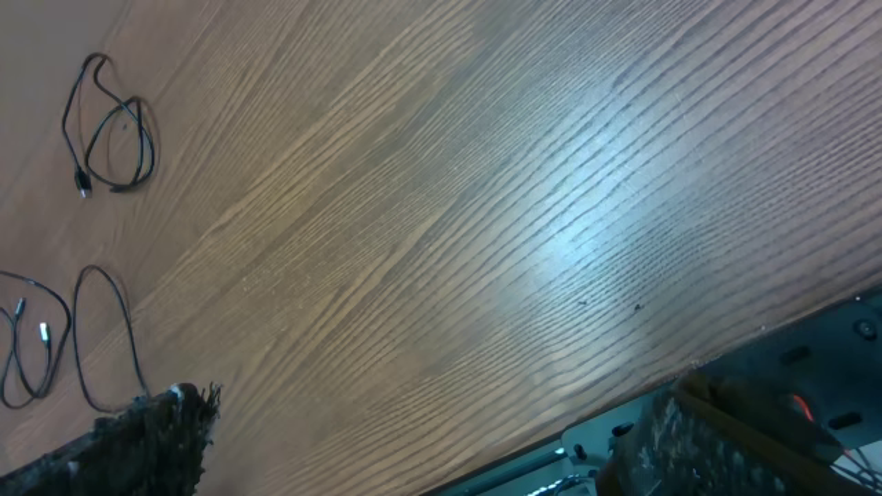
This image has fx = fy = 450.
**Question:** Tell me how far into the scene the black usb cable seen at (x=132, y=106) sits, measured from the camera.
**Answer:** 62.0 centimeters

